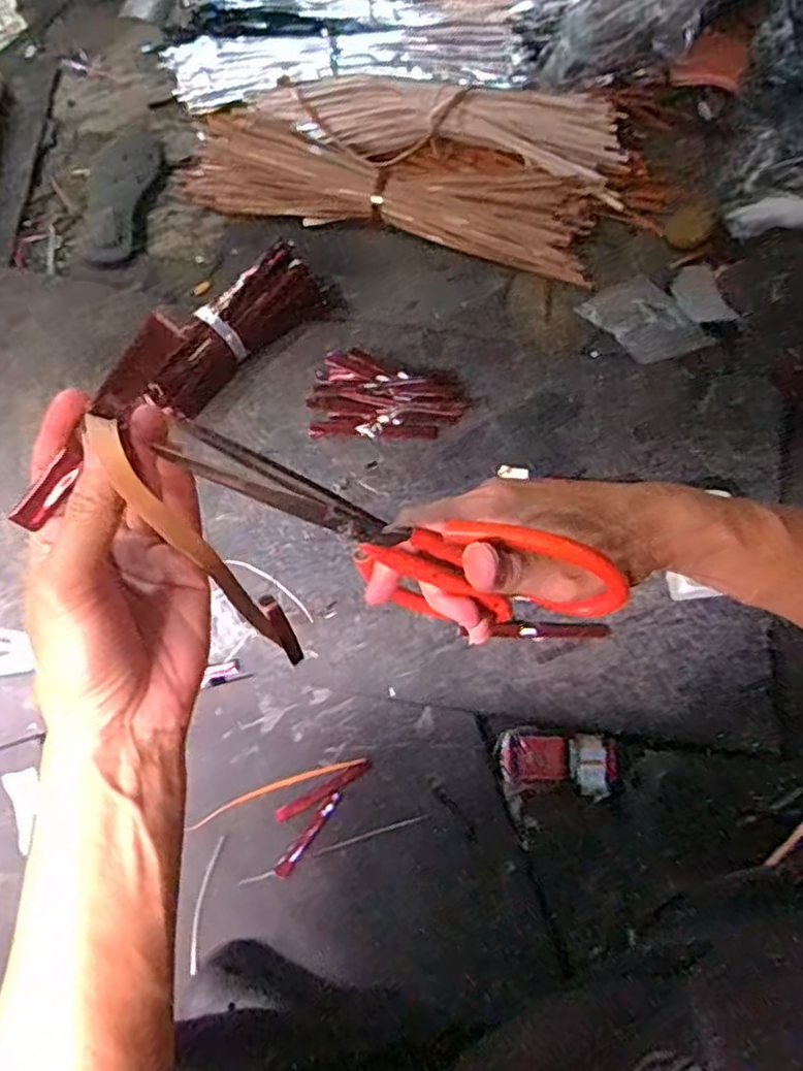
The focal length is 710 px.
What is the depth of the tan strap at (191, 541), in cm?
34.8
